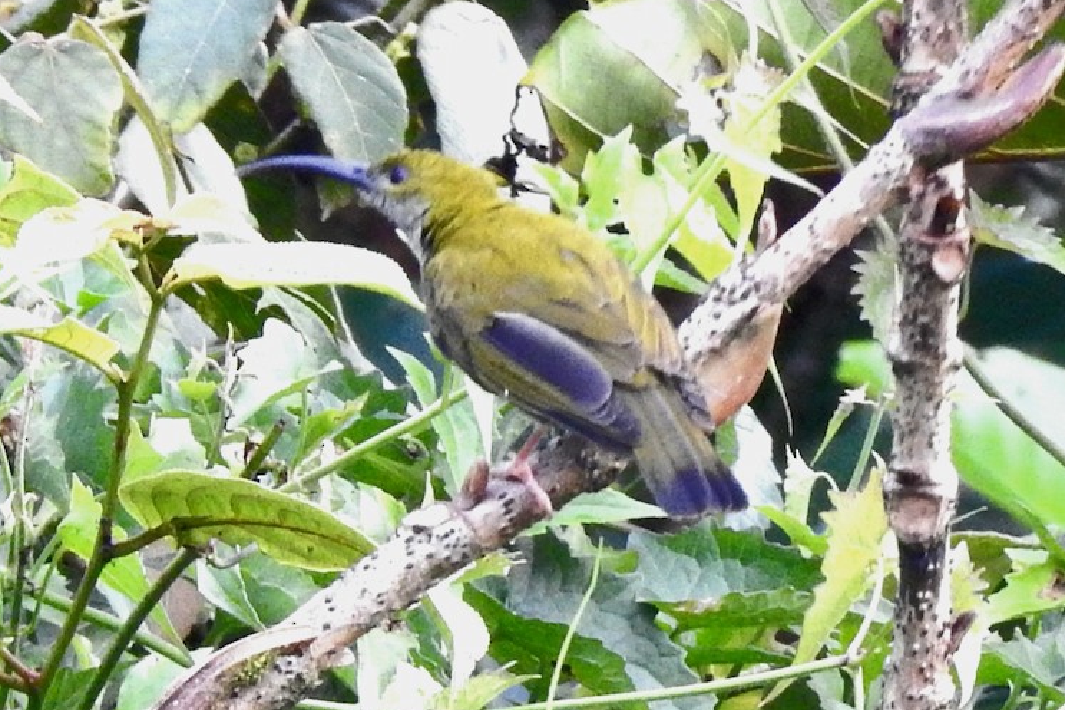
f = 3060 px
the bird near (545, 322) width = 5 cm
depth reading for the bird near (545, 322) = 84 cm
